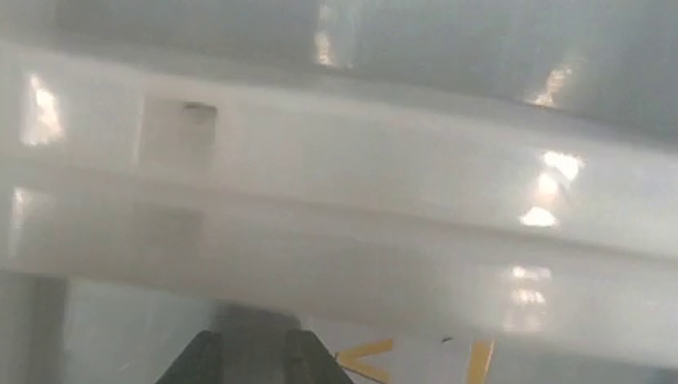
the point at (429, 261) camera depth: 0.07 metres
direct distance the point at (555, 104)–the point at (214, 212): 0.11 metres
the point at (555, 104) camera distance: 0.16 metres
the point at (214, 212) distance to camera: 0.07 metres
